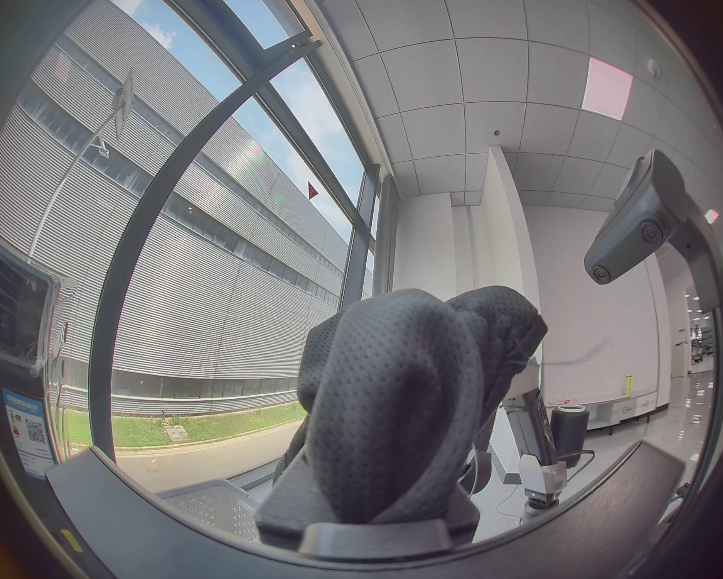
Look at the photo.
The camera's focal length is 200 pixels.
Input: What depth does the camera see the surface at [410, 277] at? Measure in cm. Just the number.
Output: 210.1
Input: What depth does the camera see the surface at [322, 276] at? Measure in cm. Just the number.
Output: 133.2
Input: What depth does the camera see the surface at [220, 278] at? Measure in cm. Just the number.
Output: 70.1
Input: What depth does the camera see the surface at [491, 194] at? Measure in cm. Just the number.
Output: 186.8
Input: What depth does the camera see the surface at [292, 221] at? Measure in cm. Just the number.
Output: 106.7
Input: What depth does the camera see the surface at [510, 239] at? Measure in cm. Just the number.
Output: 145.0
